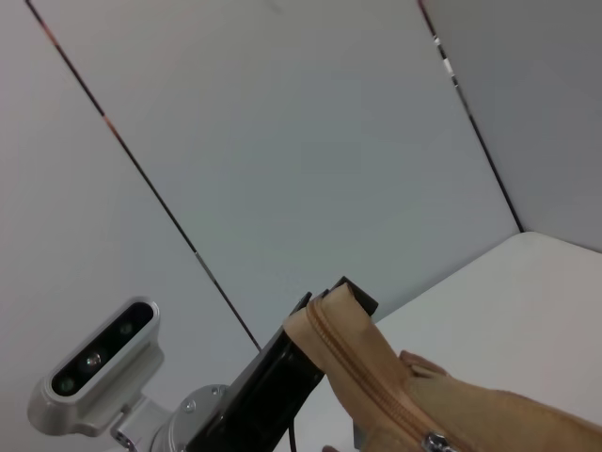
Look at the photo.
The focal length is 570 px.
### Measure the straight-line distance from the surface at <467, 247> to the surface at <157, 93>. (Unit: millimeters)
Around 456 mm

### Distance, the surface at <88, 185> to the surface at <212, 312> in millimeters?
Around 219 mm

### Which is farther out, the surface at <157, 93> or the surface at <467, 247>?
The surface at <467, 247>

